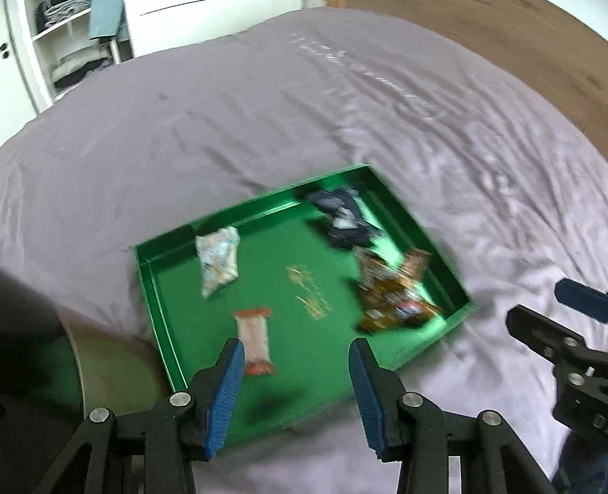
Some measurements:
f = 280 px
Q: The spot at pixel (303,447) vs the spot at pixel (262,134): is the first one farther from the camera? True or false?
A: False
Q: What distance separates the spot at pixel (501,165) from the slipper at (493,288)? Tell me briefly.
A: No slipper in view, so I can't say.
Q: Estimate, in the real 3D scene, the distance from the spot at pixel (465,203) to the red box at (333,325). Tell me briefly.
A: I don't see a red box.
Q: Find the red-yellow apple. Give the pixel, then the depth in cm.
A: I'd need a view that shows the red-yellow apple, and this one doesn't.
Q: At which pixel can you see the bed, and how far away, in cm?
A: (247,124), 40.3 centimetres
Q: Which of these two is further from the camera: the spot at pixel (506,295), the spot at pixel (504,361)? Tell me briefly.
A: It would be the spot at pixel (506,295).
